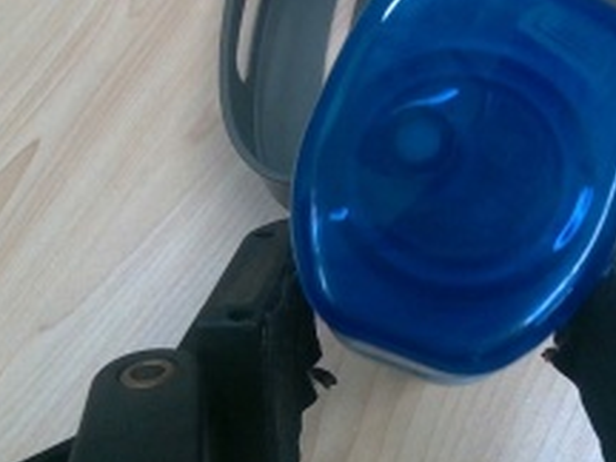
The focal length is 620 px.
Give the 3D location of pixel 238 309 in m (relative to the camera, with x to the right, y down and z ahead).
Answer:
(-0.009, 0.010, 0.082)

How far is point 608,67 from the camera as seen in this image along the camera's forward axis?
3.24 inches

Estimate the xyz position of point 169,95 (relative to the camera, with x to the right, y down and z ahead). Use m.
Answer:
(-0.054, -0.053, 0.255)

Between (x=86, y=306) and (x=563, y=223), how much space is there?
8.13 inches

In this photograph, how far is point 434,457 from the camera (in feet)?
0.67

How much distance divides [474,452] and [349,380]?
0.05 m

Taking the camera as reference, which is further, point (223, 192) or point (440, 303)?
point (223, 192)

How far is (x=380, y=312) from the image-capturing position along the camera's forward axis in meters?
0.07

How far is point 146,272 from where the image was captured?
240mm

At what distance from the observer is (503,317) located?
0.07 meters

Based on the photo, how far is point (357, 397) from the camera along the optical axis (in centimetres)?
21.5

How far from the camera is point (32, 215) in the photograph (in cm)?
25.4

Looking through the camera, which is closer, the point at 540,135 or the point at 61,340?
the point at 540,135

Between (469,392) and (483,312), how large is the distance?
0.15 meters

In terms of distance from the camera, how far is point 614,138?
0.241 feet

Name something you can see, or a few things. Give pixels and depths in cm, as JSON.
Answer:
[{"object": "small pale bottle", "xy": [474, 169], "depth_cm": 7.3}]

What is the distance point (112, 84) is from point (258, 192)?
0.08 meters
